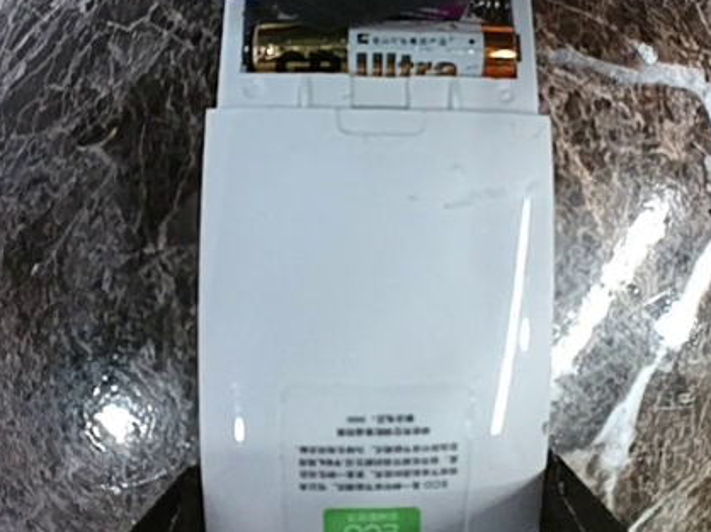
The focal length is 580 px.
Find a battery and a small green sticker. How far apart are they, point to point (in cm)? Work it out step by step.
Battery: at (390, 50), depth: about 9.0 cm
Small green sticker: at (347, 526), depth: about 7.8 cm
Offset in the image plane: about 7.3 cm
Depth offset = 9.0 - 7.8 = 1.2 cm
Distance = sqrt(offset in the image plane^2 + depth offset^2) = sqrt(7.3^2 + 1.2^2) = 7.4 cm
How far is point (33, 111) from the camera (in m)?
0.104
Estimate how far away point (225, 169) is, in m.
0.086
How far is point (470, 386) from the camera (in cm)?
8.2
